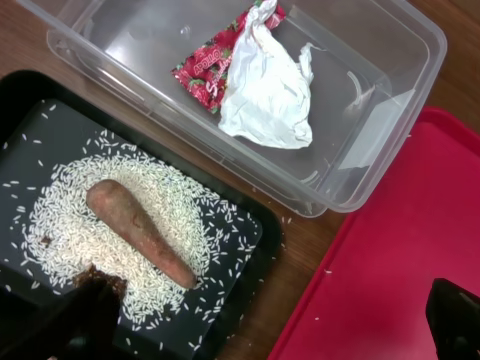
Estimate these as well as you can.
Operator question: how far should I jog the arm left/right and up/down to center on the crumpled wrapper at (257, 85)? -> Left by 0.014 metres, up by 0.019 metres
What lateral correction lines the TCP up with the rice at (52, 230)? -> Left by 0.199 metres
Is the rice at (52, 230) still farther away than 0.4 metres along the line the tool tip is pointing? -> No
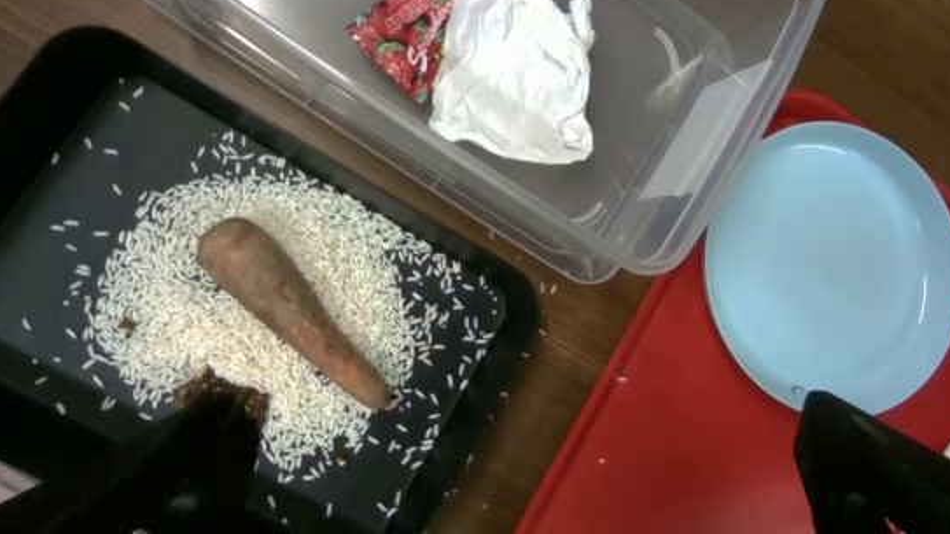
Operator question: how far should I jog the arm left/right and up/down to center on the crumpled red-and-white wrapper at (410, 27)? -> Left by 0.064 metres, up by 0.030 metres
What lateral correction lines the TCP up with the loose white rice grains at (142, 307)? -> Left by 0.198 metres
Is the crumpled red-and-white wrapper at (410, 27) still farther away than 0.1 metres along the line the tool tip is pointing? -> Yes
